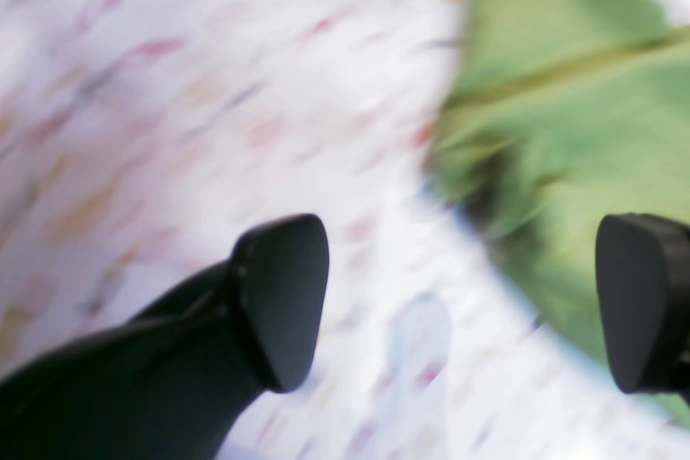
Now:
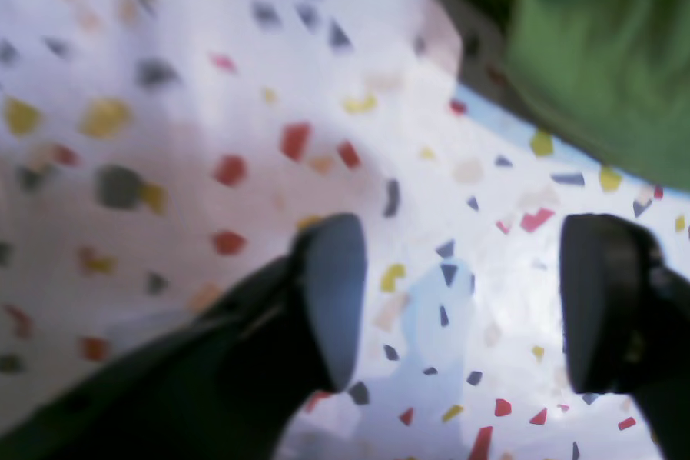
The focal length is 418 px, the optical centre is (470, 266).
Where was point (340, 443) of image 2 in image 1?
out of view
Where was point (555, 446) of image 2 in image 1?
out of view
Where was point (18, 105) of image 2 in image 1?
hidden
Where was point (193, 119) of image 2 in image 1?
[356, 362]
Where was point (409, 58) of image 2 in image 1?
[513, 347]
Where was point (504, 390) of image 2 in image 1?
out of view
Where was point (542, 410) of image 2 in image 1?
out of view
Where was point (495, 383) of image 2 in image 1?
out of view
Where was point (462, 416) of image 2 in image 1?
out of view
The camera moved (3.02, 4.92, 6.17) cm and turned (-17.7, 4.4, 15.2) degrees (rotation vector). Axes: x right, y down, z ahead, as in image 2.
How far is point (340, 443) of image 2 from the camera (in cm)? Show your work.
Same point in image 1: out of view, so can't triangulate
Depth ≈ 16.9 cm
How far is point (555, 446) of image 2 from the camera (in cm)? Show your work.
Same point in image 1: out of view, so can't triangulate
Depth ≈ 19.9 cm
